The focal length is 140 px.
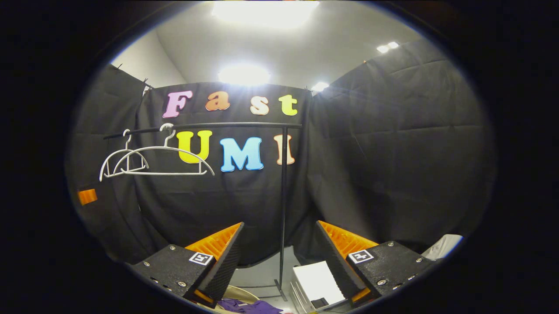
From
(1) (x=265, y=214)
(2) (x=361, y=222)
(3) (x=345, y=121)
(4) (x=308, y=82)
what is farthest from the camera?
(4) (x=308, y=82)

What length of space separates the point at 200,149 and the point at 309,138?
3.111 ft

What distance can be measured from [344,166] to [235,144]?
0.851m

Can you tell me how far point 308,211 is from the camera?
3.854ft

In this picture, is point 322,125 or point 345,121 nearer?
point 345,121

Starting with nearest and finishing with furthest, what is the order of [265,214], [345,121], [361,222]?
[361,222], [345,121], [265,214]

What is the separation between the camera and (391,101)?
49.4cm

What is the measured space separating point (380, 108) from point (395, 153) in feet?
0.958

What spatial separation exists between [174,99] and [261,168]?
113.5 centimetres

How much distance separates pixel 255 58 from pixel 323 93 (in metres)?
2.067

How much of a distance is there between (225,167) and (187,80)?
3141mm

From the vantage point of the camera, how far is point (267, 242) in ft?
3.391

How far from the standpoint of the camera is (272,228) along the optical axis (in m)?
1.082

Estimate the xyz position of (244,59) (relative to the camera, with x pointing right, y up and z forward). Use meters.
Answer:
(-0.729, 2.290, 2.038)

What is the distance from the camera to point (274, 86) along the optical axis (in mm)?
1268

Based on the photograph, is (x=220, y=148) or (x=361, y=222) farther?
(x=220, y=148)

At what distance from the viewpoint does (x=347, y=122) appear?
2.775 feet

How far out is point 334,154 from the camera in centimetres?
98.2

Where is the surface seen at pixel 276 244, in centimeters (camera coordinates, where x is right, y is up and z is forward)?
(-3.7, -87.5, 107.5)

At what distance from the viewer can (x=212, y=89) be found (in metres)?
1.050

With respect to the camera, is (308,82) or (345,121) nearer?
(345,121)

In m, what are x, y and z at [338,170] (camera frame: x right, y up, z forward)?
(0.407, -0.079, 0.918)

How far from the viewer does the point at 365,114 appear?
2.228 feet
